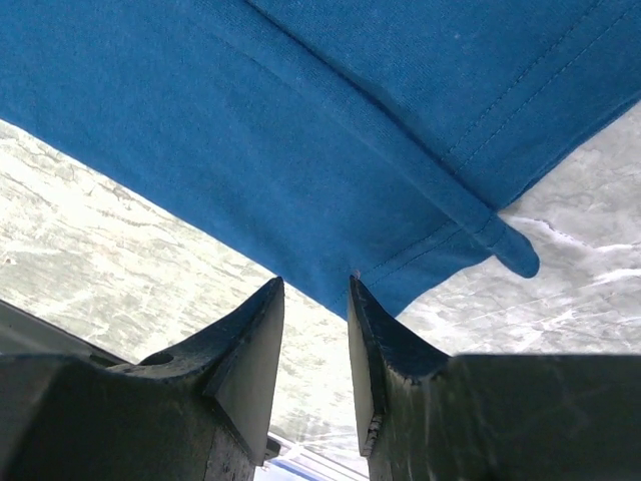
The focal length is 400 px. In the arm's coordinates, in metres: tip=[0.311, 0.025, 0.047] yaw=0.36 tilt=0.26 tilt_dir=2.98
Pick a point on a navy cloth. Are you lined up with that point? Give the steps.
Navy cloth: pixel (335, 137)
Spot straight below the gripper: (334, 229)
Error right in the picture ≈ 0.001 m
Error up in the picture ≈ 0.045 m
Picture right, in the arm's axes = (cos(yaw), sin(yaw)) = (cos(0.36), sin(0.36)) = (0.936, 0.352)
Picture up, in the arm's axes = (-sin(yaw), cos(yaw)) = (-0.352, 0.936)
Move = error right * picture right + error up * picture up = 0.001 * (0.936, 0.352) + 0.045 * (-0.352, 0.936) = (-0.015, 0.042) m
Goal = tip + move = (0.311, 0.025) + (-0.015, 0.042) = (0.296, 0.067) m
Distance to move = sqrt((-0.015)^2 + 0.042^2) = 0.045 m
Lined up (within 0.02 m)? 0.045 >= 0.02, so no
